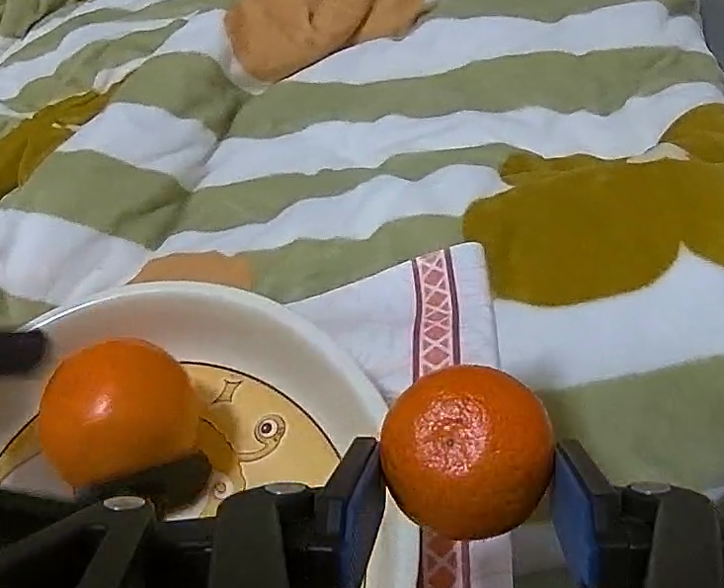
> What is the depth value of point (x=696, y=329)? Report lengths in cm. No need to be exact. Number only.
36
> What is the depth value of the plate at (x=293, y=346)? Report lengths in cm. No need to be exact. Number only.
25
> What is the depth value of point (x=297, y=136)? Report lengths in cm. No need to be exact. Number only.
68
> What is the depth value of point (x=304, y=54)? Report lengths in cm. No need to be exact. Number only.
74
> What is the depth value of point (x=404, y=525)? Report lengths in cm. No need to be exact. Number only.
20
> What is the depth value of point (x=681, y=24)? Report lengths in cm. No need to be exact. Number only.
66
